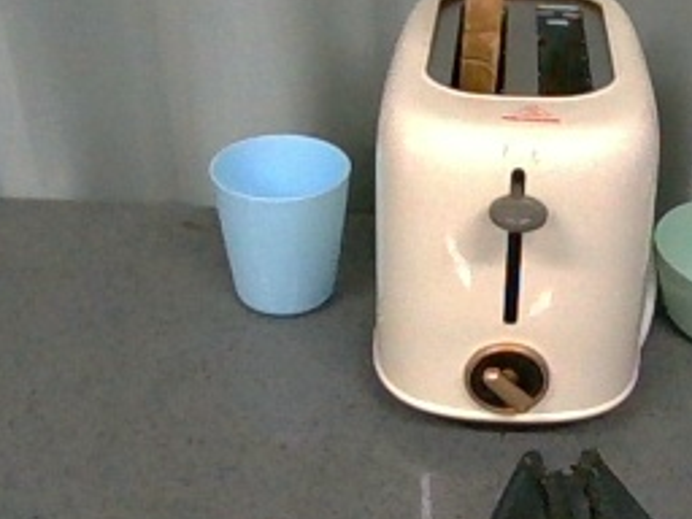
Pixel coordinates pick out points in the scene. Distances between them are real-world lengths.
[INFO] distance the spot at pixel (193, 63) to the spot at pixel (520, 298): 308 millimetres
[INFO] camera depth of the spot at pixel (182, 496): 506 millimetres
[INFO] the spot at pixel (193, 63) distance from viewpoint: 694 millimetres
[INFO] range the spot at pixel (306, 447) to the spot at pixel (4, 66): 332 millimetres
[INFO] the spot at pixel (4, 66) camera distance: 698 millimetres
[INFO] the spot at pixel (563, 122) distance from lens: 461 millimetres
[INFO] distance the spot at pixel (563, 122) to the spot at pixel (677, 493): 185 millimetres
[INFO] camera range to the spot at pixel (520, 298): 482 millimetres
